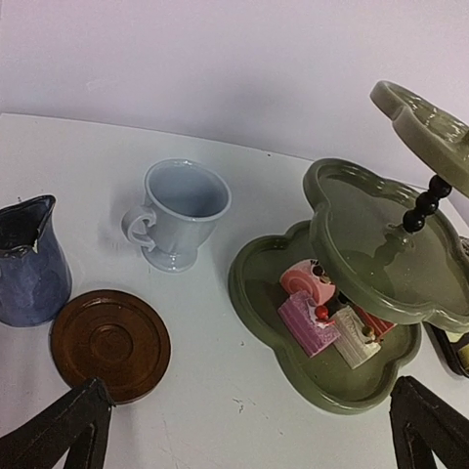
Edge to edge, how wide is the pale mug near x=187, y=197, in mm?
~73 mm
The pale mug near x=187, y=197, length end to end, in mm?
~117 mm
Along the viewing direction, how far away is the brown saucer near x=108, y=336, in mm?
~270 mm
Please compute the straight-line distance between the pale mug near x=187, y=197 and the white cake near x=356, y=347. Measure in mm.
~248 mm
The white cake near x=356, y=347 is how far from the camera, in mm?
~339 mm
